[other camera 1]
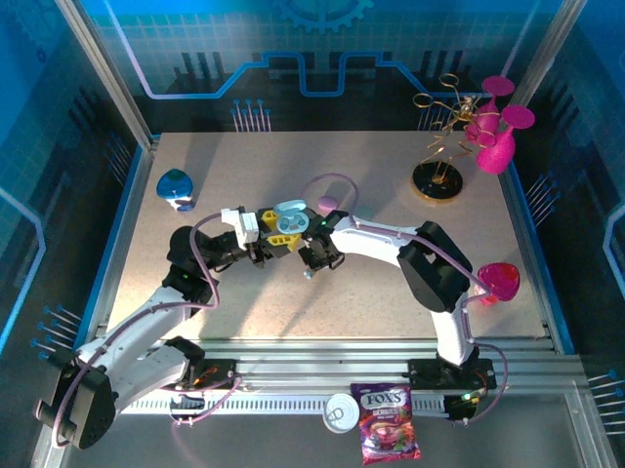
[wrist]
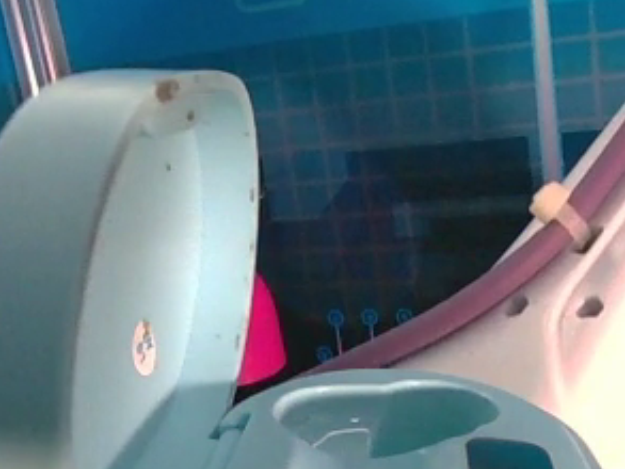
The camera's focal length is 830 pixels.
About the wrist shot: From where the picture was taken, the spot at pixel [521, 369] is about 17.4 cm away.
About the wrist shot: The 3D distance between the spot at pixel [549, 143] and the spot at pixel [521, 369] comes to 58.0 cm.
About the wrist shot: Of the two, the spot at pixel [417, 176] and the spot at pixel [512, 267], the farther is the spot at pixel [417, 176].
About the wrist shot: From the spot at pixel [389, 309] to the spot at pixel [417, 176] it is 13.9 cm.
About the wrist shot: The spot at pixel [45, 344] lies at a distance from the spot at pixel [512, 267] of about 15.4 cm.
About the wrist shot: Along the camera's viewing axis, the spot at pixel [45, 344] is 5.1 cm out.
